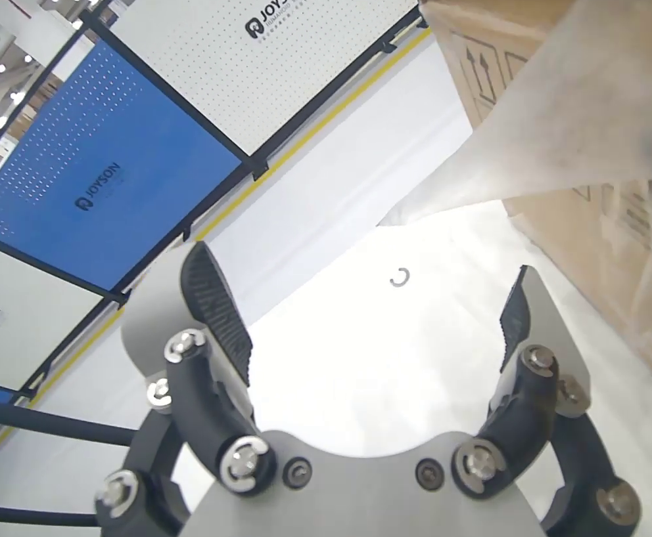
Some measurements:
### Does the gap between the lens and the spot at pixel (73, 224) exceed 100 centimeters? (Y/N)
Y

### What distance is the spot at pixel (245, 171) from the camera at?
~218.4 centimeters

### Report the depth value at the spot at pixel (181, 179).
~210.8 centimeters

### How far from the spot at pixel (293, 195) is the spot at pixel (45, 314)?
~208.2 centimeters

